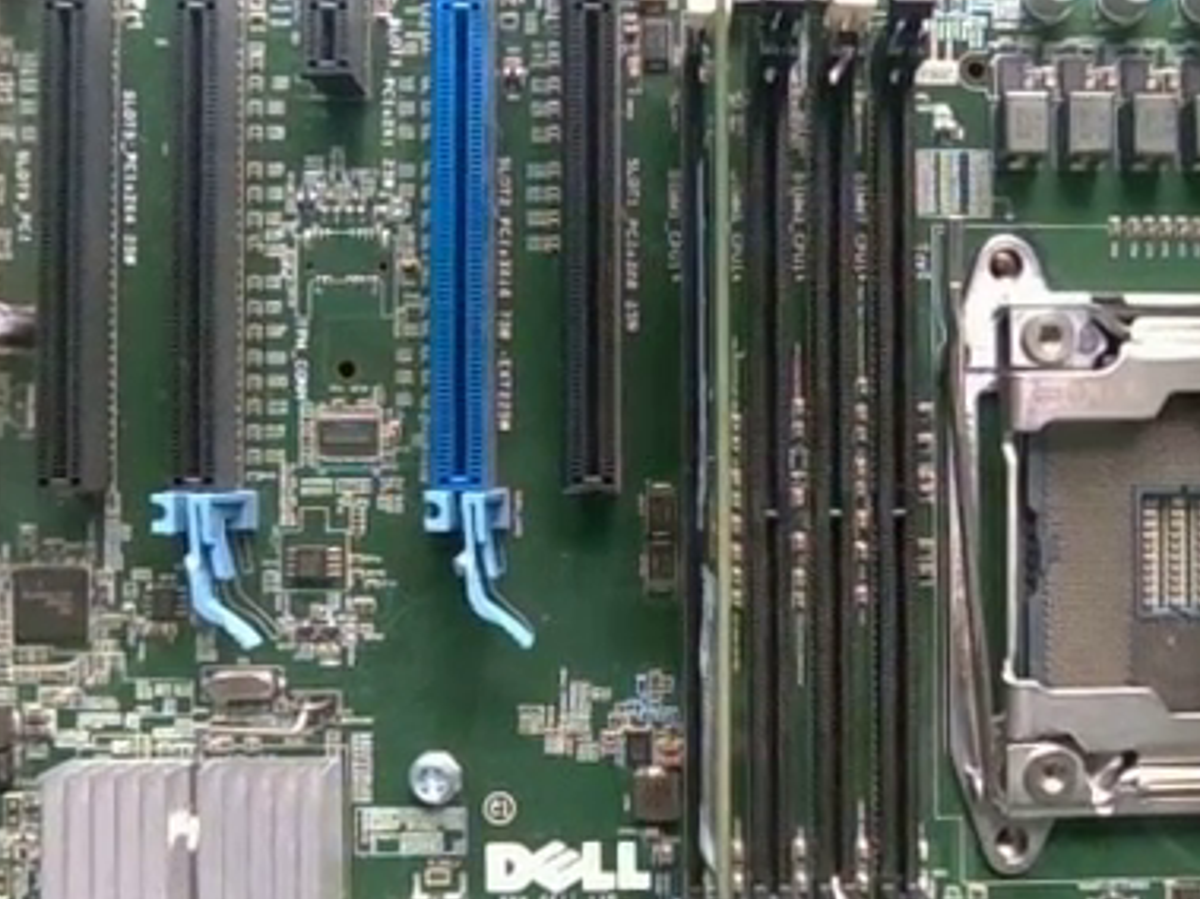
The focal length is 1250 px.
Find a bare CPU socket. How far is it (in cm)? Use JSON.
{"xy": [1192, 536], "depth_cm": 20.5}
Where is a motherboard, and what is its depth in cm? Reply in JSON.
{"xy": [400, 742], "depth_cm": 20.3}
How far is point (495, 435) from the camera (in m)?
0.204
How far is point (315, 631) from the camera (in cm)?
20.2
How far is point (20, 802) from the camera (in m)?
0.201
